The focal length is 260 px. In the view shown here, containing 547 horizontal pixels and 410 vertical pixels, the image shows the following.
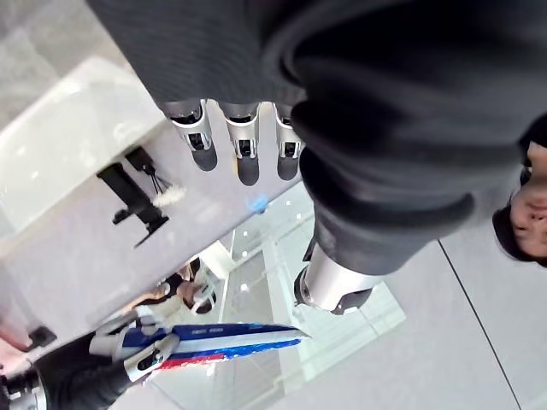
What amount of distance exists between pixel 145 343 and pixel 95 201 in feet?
1.488

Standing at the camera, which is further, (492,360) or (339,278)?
(492,360)

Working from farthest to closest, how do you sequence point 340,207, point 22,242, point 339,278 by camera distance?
point 22,242 > point 339,278 > point 340,207

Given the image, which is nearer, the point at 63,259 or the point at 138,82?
the point at 138,82

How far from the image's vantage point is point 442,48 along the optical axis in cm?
4.7

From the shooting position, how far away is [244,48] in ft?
0.197

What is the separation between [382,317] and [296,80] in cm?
92.7

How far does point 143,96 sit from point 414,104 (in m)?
0.542

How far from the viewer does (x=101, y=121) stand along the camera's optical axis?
481mm

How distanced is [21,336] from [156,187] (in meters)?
0.583

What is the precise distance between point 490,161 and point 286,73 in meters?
0.059

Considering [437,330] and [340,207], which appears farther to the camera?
[437,330]

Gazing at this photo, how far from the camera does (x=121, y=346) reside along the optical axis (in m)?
0.330

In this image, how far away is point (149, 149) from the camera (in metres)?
0.607

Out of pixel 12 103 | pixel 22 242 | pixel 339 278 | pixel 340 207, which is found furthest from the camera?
pixel 22 242

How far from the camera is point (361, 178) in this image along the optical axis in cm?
8.4

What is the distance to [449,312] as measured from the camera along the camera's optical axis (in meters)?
0.780

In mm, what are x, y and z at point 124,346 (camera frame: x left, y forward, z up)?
(198, 330, -168)

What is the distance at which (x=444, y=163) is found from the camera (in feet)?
0.220

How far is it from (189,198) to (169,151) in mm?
124

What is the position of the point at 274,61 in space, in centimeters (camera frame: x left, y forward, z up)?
(0.1, 6.1, 3.6)

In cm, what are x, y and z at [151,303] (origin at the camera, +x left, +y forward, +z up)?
(37.2, 75.1, -25.7)

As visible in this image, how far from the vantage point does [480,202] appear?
70.1 cm
